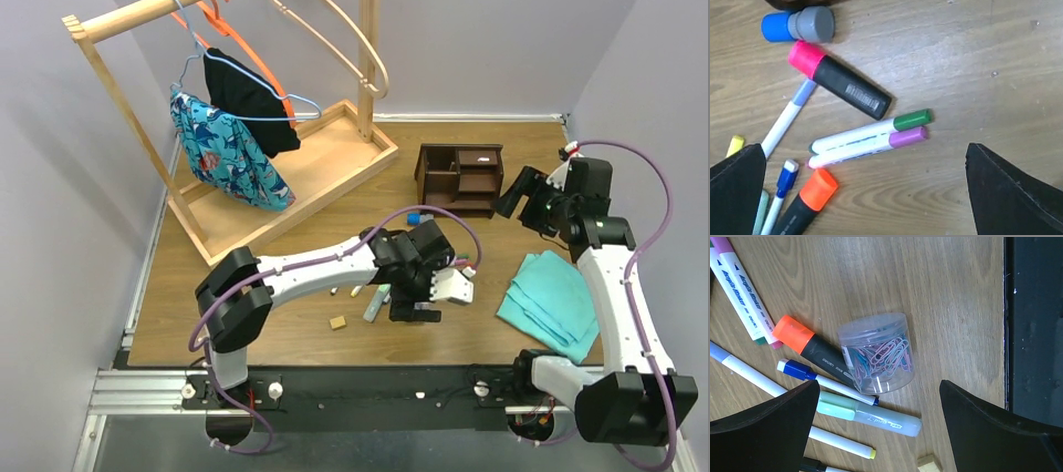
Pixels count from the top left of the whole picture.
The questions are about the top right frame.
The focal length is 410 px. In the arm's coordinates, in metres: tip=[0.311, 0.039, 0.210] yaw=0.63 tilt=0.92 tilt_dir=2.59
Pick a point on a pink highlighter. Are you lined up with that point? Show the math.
Pink highlighter: pixel (842, 83)
Where the gripper would land if it went straight down: (983, 113)
Offset right in the image: about -0.118 m
Offset up in the image: about 0.024 m
Image right, in the arm's axes = (cos(yaw), sin(yaw)) = (cos(0.63), sin(0.63)) = (0.808, 0.589)
Image up, in the arm's axes = (-sin(yaw), cos(yaw)) = (-0.589, 0.808)
Move = offset right * image right + offset up * image up = -0.118 * (0.808, 0.589) + 0.024 * (-0.589, 0.808) = (-0.109, -0.050) m
Goal = tip + move = (0.311, 0.039) + (-0.109, -0.050) = (0.202, -0.011) m
Length of the move = sqrt((-0.109)^2 + (-0.050)^2) = 0.120 m
Lined up (within 0.02 m)? 0.120 >= 0.02, so no
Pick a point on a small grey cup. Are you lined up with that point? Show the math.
Small grey cup: pixel (815, 22)
Where the gripper would land if it went straight down: (983, 113)
Offset right in the image: about -0.134 m
Offset up in the image: about 0.077 m
Image right, in the arm's axes = (cos(yaw), sin(yaw)) = (cos(0.63), sin(0.63)) = (0.808, 0.589)
Image up, in the arm's axes = (-sin(yaw), cos(yaw)) = (-0.589, 0.808)
Move = offset right * image right + offset up * image up = -0.134 * (0.808, 0.589) + 0.077 * (-0.589, 0.808) = (-0.154, -0.017) m
Goal = tip + move = (0.311, 0.039) + (-0.154, -0.017) = (0.157, 0.022) m
Length of the move = sqrt((-0.154)^2 + (-0.017)^2) = 0.155 m
Lined up (within 0.02 m)? 0.155 >= 0.02, so no
